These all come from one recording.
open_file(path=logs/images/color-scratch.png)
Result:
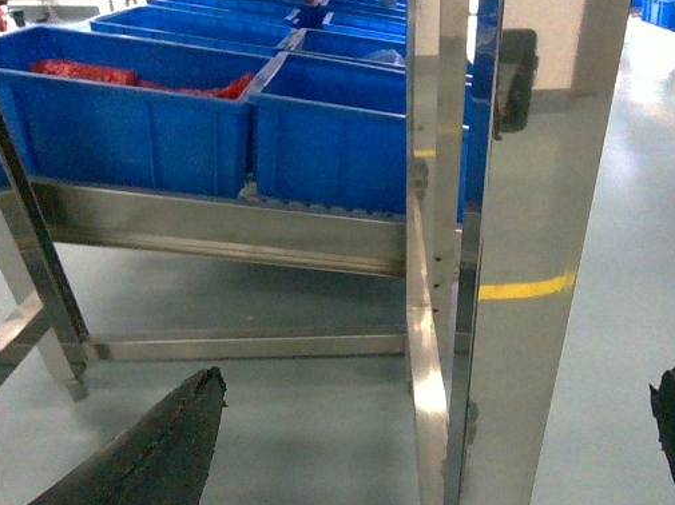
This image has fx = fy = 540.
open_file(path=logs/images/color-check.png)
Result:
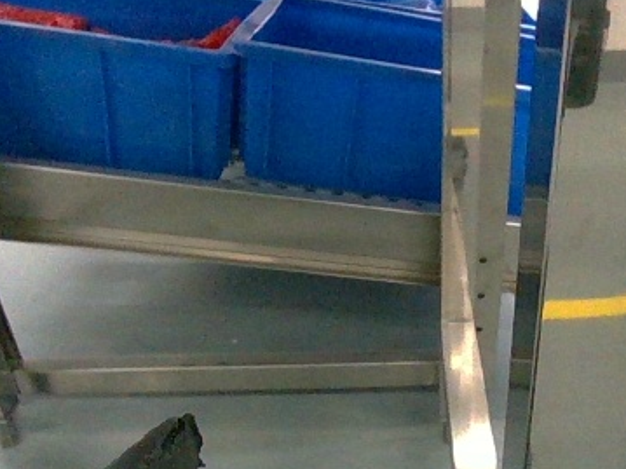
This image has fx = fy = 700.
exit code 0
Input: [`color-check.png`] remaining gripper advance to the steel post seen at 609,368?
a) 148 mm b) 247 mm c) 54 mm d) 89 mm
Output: d
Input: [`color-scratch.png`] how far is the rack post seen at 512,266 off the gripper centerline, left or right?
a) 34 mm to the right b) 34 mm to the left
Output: a
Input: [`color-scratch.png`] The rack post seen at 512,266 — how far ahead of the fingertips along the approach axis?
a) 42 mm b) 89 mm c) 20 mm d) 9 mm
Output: b
